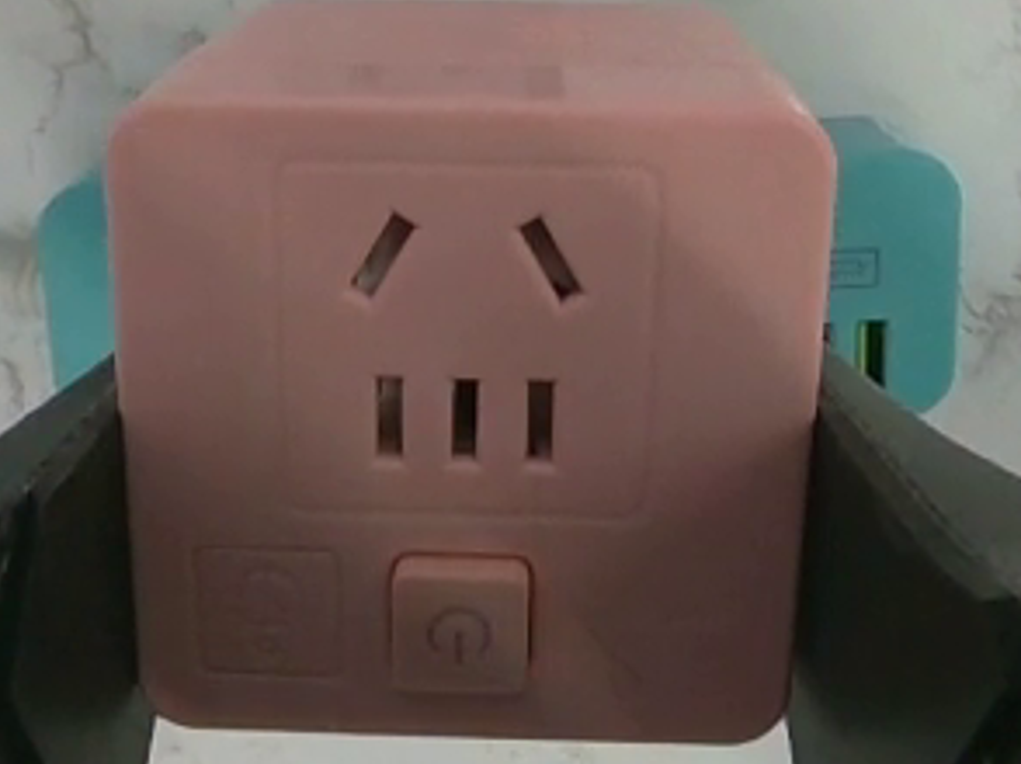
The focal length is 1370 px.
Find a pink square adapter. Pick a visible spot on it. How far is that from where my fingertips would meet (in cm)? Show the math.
Where the fingertips would meet: at (474, 359), depth: about 14.9 cm
Pink square adapter: at (474, 269), depth: about 11.0 cm
Forward = object depth - fingertip depth = 11.0 - 14.9 = -3.9 cm
Right of the fingertips: about 0.0 cm
Down from the fingertips: about -1.2 cm
Straight-line distance = sqrt(forward^2 + right^2 + down^2) = sqrt((-3.9)^2 + 0.0^2 + (-1.2)^2) = 4.1 cm
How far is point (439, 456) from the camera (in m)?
0.114
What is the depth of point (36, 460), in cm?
10.3
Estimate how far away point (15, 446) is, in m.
0.107
